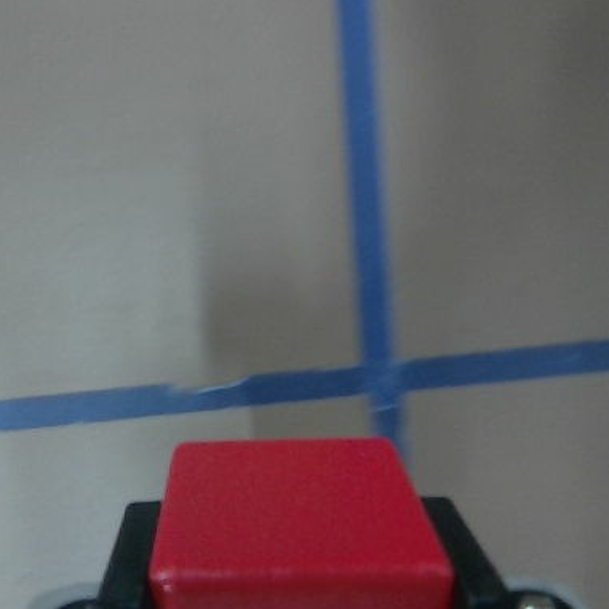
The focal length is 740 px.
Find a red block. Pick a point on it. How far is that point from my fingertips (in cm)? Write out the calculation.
Where the fingertips would meet: at (285, 540), depth ≈ 16.0 cm
Red block: at (296, 547), depth ≈ 13.1 cm
Ahead = object depth − fingertip depth = 13.1 − 16.0 = -2.9 cm
Right of the fingertips ≈ 0.0 cm
Down from the fingertips ≈ -0.9 cm
Total distance = √(ahead² + right² + down²) = √((-2.9)² + 0.0² + (-0.9)²) = 3.0 cm
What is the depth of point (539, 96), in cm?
22.3
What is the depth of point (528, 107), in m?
0.224
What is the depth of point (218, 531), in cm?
13.5
